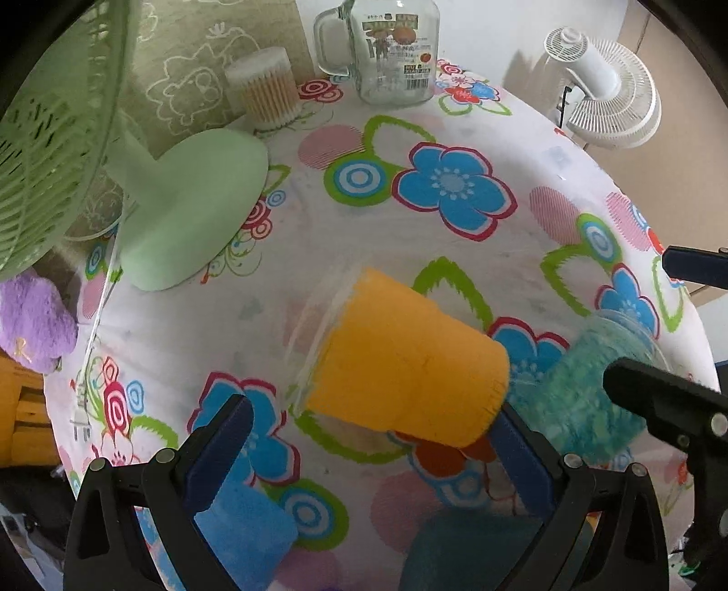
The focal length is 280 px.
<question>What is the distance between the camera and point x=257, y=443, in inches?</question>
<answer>5.8 in</answer>
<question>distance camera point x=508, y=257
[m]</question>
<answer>0.162 m</answer>
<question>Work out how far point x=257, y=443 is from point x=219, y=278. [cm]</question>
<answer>11.4 cm</answer>
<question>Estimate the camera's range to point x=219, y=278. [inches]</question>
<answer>7.0 in</answer>
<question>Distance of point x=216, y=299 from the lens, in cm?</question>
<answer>17.3 cm</answer>
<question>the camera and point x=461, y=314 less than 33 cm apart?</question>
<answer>yes</answer>
